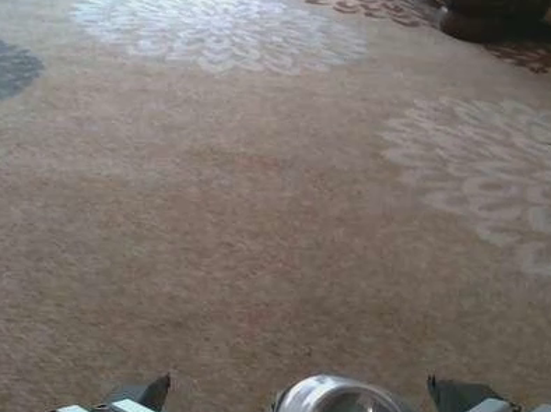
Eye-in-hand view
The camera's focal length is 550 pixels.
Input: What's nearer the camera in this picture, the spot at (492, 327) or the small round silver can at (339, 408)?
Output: small round silver can at (339, 408)
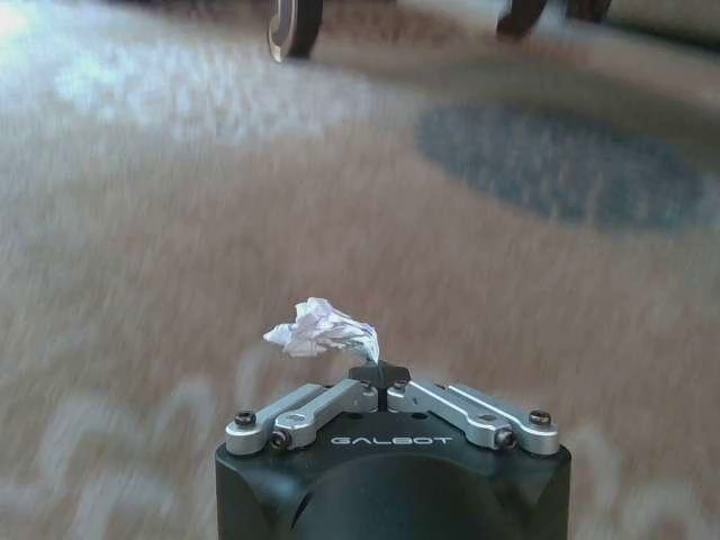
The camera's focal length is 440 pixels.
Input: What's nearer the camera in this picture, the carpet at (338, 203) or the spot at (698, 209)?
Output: carpet at (338, 203)
